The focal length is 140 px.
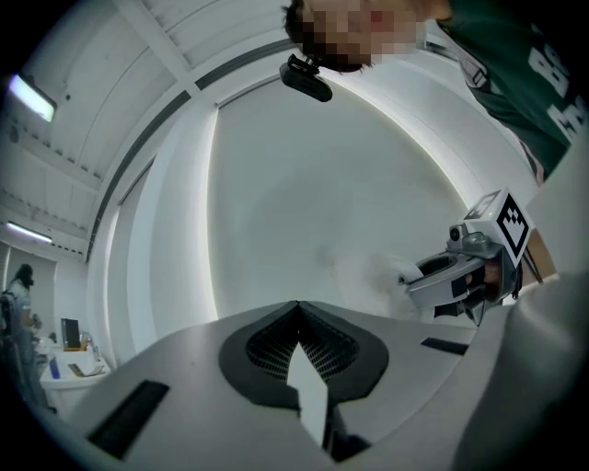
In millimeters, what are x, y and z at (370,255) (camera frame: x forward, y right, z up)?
(266, 157, -44)

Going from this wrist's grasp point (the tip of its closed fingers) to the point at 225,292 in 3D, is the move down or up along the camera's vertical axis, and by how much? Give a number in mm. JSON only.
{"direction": "down", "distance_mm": 109}

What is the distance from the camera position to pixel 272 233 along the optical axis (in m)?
0.35

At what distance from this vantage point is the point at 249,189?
16.13 inches

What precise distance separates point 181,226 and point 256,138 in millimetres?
430

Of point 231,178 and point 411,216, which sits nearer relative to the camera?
point 411,216

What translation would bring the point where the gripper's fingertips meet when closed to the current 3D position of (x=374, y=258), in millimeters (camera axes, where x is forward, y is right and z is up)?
(152, 156, 4)

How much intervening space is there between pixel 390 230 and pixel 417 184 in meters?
0.15

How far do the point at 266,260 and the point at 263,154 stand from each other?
1.196 ft

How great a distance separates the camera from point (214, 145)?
0.57 meters

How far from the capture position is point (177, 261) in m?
0.28

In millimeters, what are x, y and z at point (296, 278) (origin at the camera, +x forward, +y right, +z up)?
(305, 5, -99)

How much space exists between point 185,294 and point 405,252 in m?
0.51

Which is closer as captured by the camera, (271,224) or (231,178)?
(271,224)

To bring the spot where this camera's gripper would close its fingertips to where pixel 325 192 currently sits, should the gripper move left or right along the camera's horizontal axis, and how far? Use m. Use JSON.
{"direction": "right", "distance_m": 0.069}

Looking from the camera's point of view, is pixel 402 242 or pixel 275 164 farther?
pixel 275 164

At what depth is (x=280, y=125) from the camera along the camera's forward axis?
47.4cm

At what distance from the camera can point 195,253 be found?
0.35 meters

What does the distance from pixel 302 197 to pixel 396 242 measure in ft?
0.80

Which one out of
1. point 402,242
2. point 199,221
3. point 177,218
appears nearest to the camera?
point 402,242

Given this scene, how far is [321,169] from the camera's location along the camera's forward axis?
0.36 metres

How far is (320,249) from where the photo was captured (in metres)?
0.30

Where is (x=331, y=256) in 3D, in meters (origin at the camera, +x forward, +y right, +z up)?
(0.292, 0.080, -0.047)

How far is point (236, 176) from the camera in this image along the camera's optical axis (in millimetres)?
443

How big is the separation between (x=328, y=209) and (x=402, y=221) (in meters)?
0.17

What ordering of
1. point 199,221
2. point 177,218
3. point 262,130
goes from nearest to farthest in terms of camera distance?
point 177,218
point 199,221
point 262,130

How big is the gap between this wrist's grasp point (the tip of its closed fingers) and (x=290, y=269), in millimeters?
207
